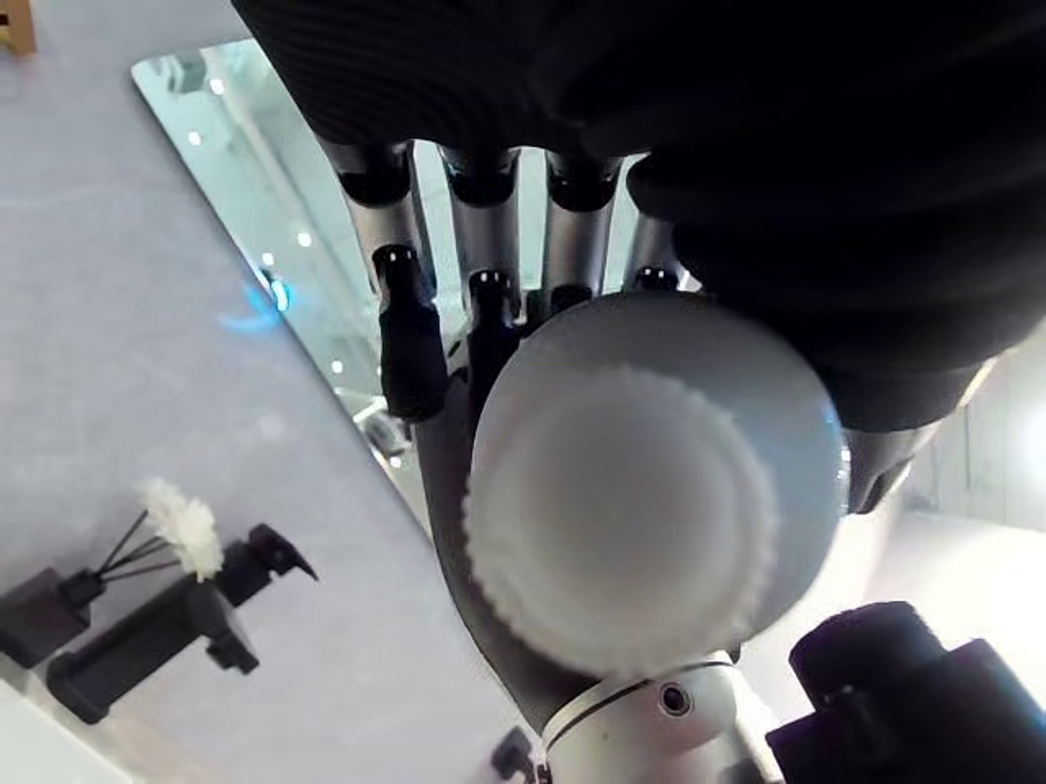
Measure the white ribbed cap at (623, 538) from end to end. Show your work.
Actual span ≈ 6.2 cm
Opposite edges: (523, 639), (736, 426)
Span in pixels = √((736 - 523)² + (639 - 426)²) = 301 px
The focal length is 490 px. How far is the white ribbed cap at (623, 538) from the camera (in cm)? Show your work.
Depth = focal length · actual span / span in pixels = 490 · 6.2 / 301 = 10.1 cm
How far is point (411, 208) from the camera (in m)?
0.138
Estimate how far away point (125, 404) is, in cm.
39.4
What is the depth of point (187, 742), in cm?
43.0
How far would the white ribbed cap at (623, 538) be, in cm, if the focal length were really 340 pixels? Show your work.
Depth = focal length · actual span / span in pixels = 340 · 6.2 / 301 = 7.0 cm
